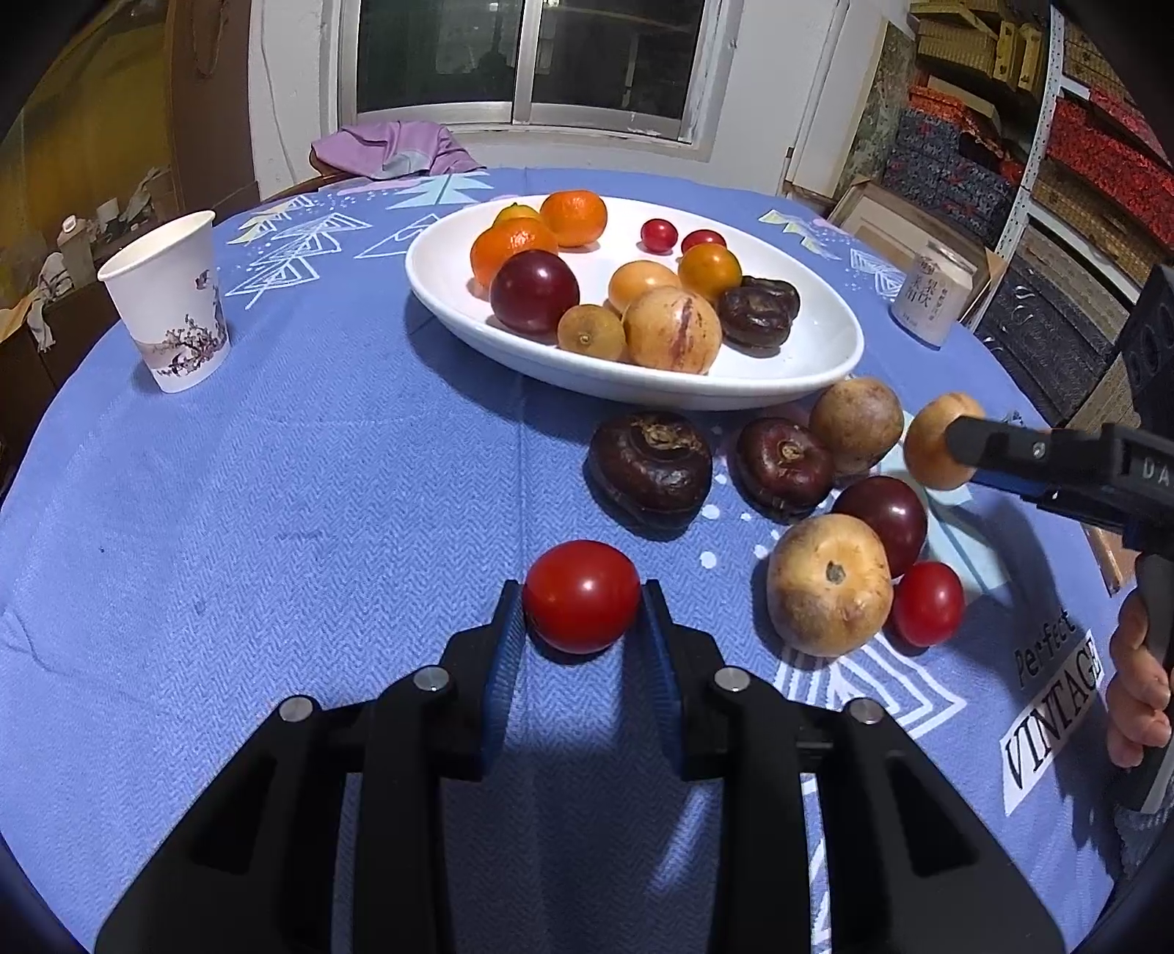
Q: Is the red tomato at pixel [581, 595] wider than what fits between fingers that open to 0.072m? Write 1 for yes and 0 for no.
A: 0
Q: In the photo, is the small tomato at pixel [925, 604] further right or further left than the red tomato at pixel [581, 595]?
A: Right
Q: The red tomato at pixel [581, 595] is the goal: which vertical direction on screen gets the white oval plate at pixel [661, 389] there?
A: Down
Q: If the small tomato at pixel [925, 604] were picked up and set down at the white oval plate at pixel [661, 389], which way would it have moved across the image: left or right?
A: Left
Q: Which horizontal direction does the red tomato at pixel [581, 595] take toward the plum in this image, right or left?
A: Right
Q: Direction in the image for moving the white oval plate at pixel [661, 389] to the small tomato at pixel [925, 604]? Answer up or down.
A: Down
